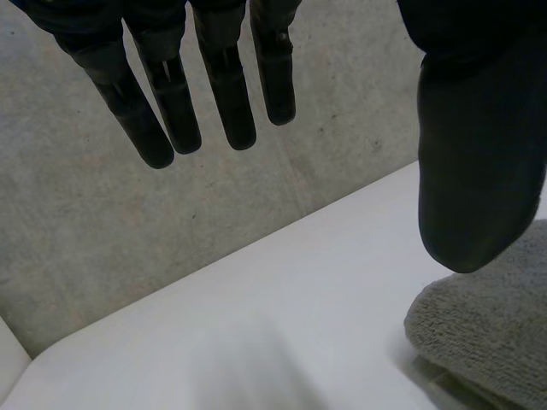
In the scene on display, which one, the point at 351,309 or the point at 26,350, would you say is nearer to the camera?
the point at 351,309

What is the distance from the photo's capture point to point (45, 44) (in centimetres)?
53.2

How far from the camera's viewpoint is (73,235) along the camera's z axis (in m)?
0.585

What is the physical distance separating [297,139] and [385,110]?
216mm

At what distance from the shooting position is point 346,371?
284 millimetres

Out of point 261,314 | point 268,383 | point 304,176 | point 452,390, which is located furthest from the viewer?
point 304,176

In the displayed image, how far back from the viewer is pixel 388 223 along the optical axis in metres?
0.525

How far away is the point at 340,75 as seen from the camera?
692mm

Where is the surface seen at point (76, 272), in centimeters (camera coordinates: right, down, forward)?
(-35.3, 11.6, 59.5)

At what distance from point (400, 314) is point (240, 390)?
167 mm

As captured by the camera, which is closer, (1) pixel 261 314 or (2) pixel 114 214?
(1) pixel 261 314

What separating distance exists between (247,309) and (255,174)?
0.303 m

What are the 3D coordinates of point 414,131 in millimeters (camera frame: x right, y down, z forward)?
(320, -176, 766)

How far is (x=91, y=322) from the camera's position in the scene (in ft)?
2.006

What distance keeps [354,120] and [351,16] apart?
0.209 meters

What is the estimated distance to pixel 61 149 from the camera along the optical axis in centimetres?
56.0

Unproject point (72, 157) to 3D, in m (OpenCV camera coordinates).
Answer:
(-0.344, -0.086, 0.566)

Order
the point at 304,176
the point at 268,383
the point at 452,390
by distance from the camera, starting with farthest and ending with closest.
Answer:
the point at 304,176, the point at 268,383, the point at 452,390

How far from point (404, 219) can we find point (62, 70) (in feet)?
1.963

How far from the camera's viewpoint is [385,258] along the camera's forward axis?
1.409 ft

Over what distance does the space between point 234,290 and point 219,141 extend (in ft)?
0.942

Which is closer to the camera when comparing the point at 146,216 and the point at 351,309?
the point at 351,309

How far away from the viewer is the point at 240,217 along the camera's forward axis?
2.202 ft
